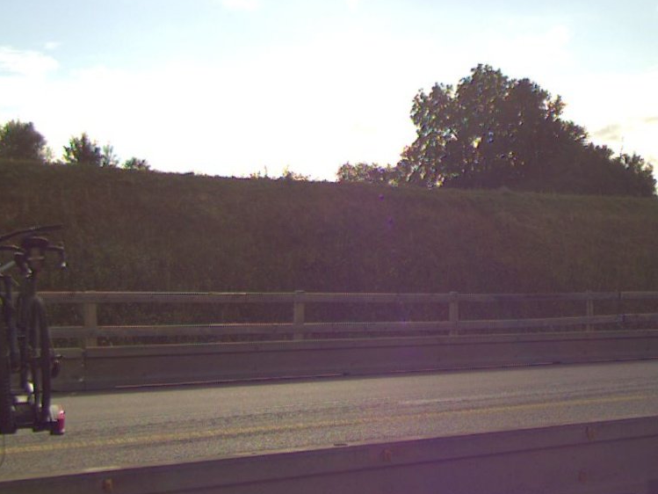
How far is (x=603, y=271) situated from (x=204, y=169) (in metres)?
28.4

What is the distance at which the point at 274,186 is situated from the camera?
57229 millimetres

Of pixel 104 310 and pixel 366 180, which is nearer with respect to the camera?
pixel 104 310

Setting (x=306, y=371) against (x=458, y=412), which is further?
(x=306, y=371)

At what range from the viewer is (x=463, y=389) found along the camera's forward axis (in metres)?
10.1

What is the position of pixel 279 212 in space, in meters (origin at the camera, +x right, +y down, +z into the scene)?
(-2.95, -2.08, 54.46)

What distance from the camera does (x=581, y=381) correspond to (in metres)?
10.8

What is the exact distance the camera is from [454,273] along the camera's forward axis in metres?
53.0

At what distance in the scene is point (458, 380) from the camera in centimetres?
1109

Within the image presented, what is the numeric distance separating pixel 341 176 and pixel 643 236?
26.1 m

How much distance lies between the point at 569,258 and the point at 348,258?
734 inches

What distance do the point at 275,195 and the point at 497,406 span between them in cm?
4754

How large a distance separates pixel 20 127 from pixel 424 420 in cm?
5956

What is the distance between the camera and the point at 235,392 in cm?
610

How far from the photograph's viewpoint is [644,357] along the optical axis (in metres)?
14.3

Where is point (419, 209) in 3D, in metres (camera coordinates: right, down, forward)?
(6.45, -2.51, 60.10)

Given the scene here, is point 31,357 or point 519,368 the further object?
point 519,368

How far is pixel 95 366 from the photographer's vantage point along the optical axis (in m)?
5.04

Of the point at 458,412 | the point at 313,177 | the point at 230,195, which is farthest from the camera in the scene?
the point at 313,177

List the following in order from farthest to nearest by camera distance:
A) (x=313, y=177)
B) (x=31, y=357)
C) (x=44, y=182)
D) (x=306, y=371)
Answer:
(x=313, y=177), (x=44, y=182), (x=306, y=371), (x=31, y=357)

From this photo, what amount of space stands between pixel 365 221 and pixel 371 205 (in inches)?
102

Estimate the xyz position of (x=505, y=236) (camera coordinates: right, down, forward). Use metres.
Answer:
(12.62, -0.67, 60.77)

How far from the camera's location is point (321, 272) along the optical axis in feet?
163
